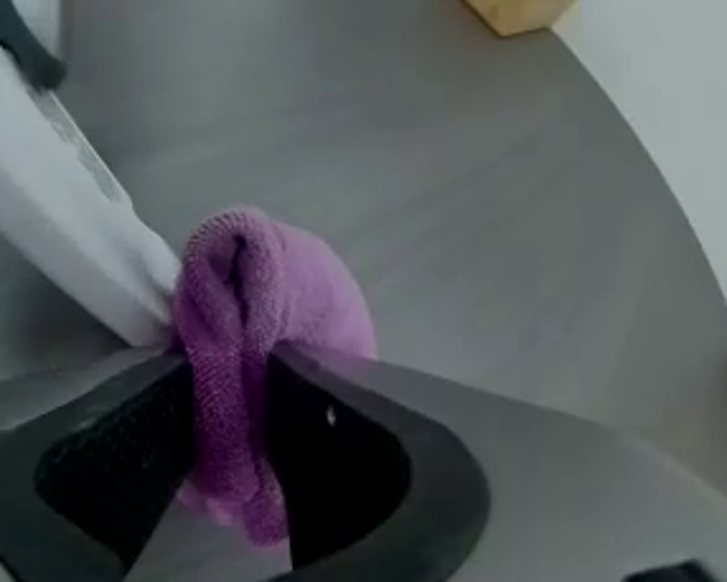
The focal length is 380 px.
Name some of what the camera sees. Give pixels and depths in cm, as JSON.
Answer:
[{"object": "bunched purple cloth", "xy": [258, 339], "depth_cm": 10.5}]

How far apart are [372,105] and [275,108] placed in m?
0.077

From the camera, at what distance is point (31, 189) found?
0.052 metres

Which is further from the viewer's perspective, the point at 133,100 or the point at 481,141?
the point at 481,141

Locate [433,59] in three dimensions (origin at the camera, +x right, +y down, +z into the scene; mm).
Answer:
(75, -199, 312)

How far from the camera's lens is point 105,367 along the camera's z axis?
0.275 feet

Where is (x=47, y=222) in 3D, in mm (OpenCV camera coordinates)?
(-61, -9, 58)

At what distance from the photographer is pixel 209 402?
10.3 cm

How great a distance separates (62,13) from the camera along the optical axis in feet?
0.142

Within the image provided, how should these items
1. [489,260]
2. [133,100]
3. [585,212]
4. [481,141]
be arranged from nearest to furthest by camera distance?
1. [133,100]
2. [489,260]
3. [481,141]
4. [585,212]

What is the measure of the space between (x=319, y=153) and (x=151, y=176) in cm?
9.8

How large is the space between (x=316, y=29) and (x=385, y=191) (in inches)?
5.64

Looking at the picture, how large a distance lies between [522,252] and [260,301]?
23.2 cm

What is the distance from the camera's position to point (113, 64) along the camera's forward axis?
15.1cm

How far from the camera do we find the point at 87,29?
0.144m

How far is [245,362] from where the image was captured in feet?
0.347

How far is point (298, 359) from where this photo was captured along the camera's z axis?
10.5cm

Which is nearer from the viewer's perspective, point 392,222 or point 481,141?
point 392,222
